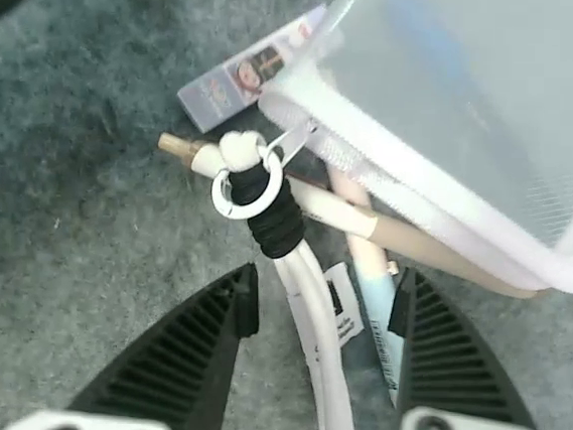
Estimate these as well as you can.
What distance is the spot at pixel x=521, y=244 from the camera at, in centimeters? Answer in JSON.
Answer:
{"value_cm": 13.9}
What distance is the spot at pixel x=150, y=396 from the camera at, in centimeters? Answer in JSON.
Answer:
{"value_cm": 8.4}
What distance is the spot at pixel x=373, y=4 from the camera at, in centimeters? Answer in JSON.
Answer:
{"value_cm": 17.4}
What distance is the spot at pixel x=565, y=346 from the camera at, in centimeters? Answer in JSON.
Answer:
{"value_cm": 18.7}
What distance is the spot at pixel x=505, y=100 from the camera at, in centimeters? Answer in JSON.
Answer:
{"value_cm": 18.3}
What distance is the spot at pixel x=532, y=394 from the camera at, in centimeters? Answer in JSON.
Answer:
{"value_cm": 18.5}
